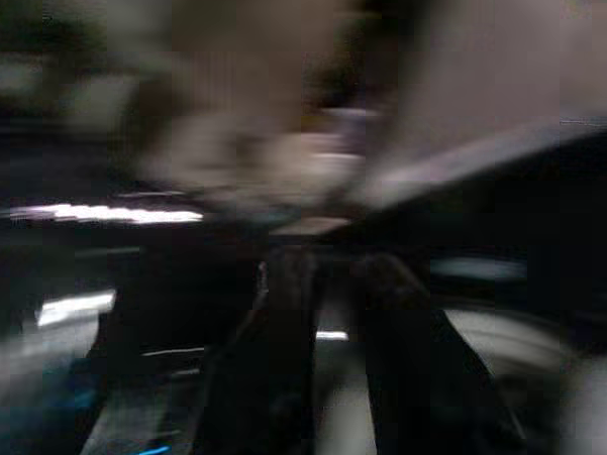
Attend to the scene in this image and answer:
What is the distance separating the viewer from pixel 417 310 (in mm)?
73

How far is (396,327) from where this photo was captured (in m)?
0.07

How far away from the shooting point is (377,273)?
0.08m

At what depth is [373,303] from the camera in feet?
0.26

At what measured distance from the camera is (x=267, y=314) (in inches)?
2.73

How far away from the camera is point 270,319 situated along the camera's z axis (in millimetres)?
68

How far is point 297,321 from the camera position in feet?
0.22

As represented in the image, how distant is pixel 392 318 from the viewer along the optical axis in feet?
0.24

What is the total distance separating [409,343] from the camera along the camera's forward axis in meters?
0.07
